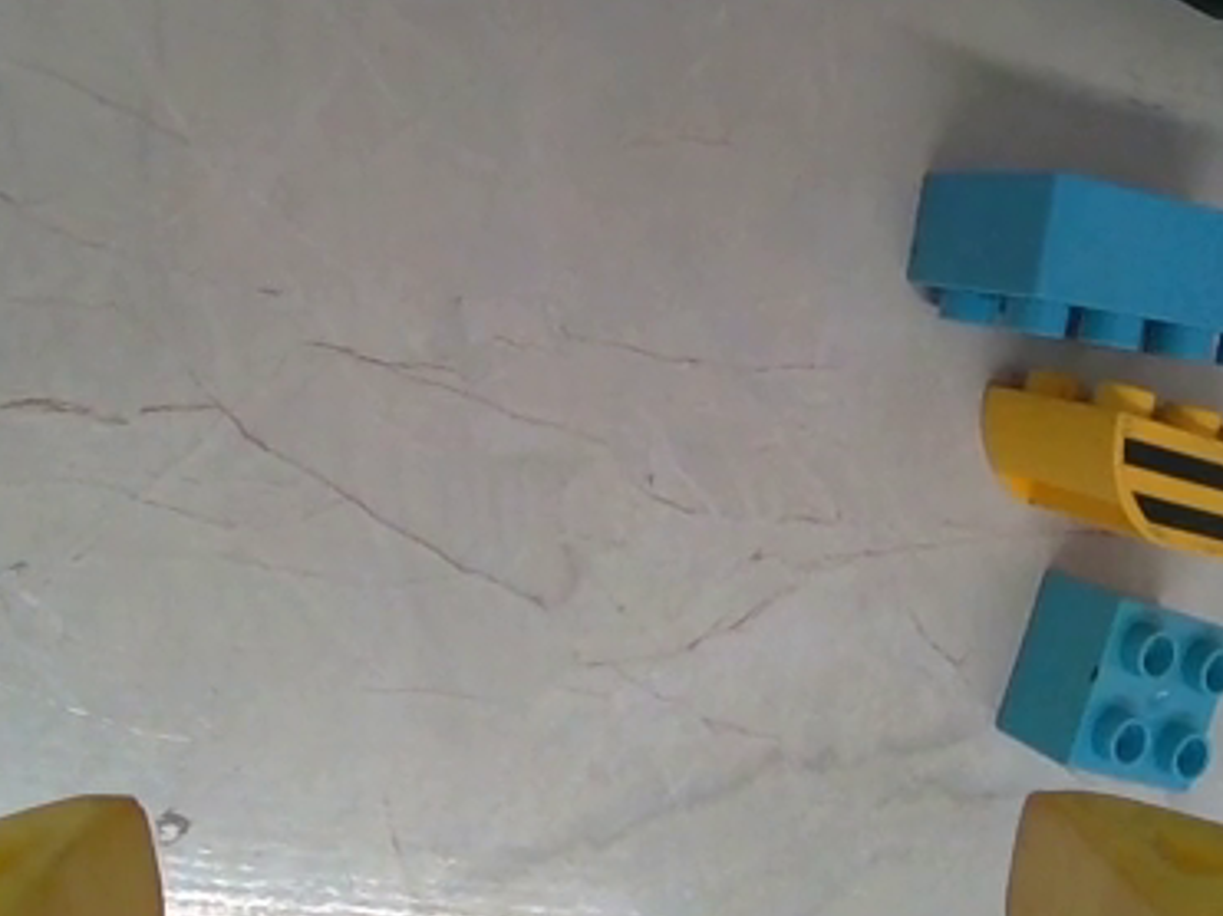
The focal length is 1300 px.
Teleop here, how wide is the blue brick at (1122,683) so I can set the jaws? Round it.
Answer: approx. 4cm
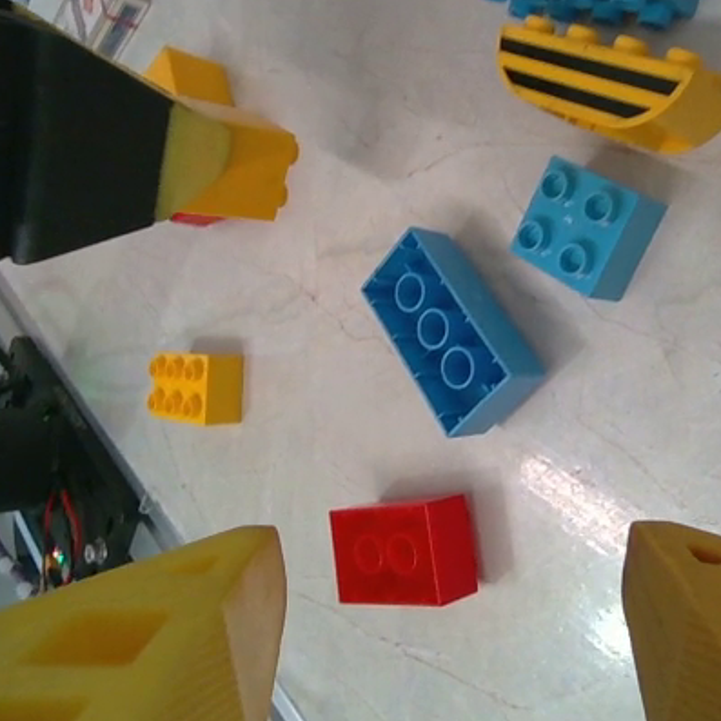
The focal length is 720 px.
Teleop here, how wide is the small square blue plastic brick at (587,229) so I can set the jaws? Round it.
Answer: approx. 4cm
